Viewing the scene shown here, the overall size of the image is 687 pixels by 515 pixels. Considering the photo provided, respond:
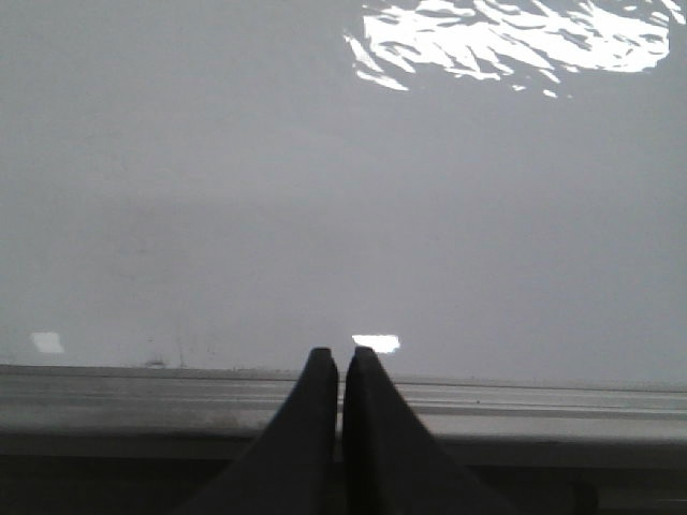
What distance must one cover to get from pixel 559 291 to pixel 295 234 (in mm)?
93

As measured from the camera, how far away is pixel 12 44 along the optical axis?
0.614ft

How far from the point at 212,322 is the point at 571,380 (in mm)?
124

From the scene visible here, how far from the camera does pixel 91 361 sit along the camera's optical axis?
179mm

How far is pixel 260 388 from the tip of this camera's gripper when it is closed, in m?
0.071

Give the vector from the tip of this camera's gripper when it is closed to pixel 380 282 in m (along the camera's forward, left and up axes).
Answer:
(0.066, -0.013, 0.017)

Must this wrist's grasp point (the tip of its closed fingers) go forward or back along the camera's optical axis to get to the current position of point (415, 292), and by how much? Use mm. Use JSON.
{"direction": "forward", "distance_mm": 66}

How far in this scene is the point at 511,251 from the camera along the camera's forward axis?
0.184 m

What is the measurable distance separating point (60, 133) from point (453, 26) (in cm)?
14.4

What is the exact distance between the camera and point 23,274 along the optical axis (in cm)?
18.2

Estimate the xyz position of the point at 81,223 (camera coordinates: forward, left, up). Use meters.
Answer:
(0.183, 0.090, 0.004)

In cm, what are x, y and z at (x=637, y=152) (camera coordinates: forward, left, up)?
(18.9, -10.4, 2.9)

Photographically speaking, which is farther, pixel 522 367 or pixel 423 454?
pixel 522 367

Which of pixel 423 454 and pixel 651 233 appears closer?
pixel 423 454

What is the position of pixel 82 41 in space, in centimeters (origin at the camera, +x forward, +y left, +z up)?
(18.7, 9.2, 6.8)

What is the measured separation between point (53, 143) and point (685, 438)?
235mm

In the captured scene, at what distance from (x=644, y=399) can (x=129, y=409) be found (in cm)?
17.1

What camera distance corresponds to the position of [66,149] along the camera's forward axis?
185 millimetres

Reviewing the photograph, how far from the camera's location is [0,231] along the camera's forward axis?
0.183m

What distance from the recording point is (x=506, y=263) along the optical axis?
0.183 meters

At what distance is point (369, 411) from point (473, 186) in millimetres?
117

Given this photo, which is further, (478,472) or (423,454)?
(478,472)

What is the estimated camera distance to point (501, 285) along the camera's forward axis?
0.183m

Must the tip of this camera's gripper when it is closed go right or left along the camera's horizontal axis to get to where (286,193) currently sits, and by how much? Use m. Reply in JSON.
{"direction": "left", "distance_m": 0.020}

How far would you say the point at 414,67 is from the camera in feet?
0.624
